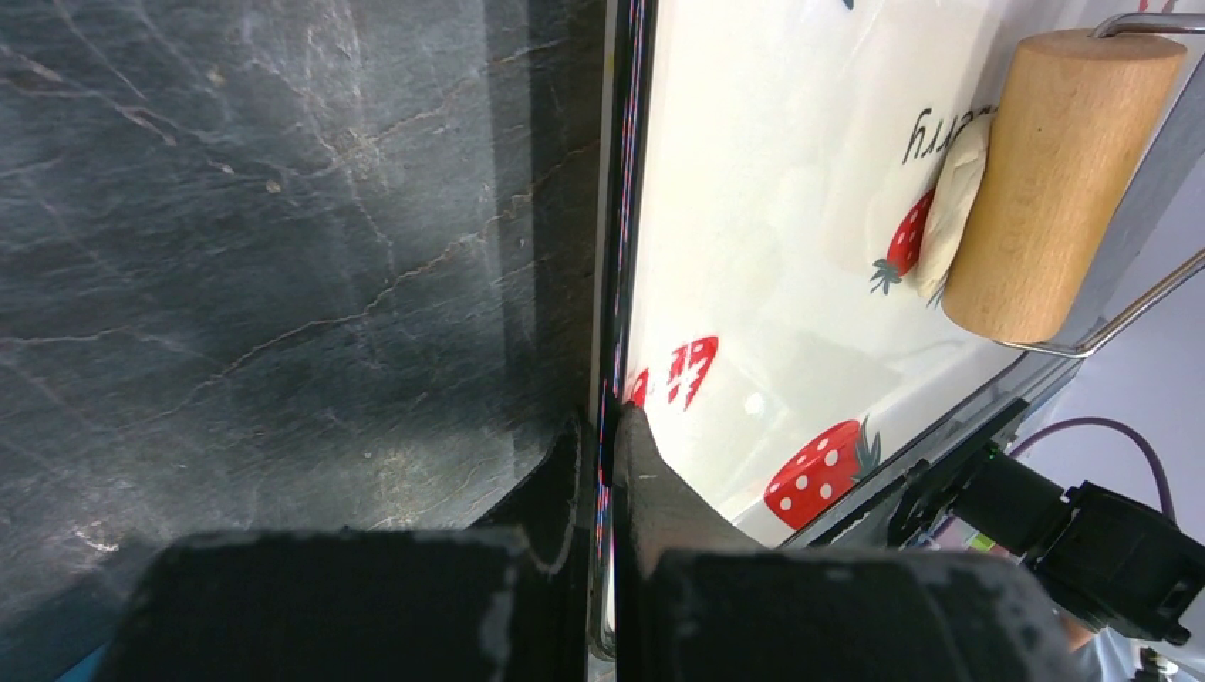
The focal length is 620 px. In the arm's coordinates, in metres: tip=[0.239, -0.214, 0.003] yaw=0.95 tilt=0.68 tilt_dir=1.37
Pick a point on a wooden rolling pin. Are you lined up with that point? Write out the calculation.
Wooden rolling pin: at (1090, 84)
Where the gripper would land, going straight down: (592, 409)
Gap right in the picture ≈ 0.156 m
Gap up in the picture ≈ 0.061 m
Picture right, in the arm's axes = (cos(yaw), sin(yaw)) = (cos(0.95), sin(0.95)) = (0.582, 0.813)
Picture up, in the arm's axes = (-sin(yaw), cos(yaw)) = (-0.813, 0.582)
Move = gap right × picture right + gap up × picture up = 0.156 × (0.582, 0.813) + 0.061 × (-0.813, 0.582) = (0.041, 0.162) m
Target = tip + move = (0.239, -0.214) + (0.041, 0.162) = (0.280, -0.052) m
Length of the move = √(0.041² + 0.162²) = 0.167 m
Lined up (within 0.02 m)? 0.167 ≥ 0.02, so no
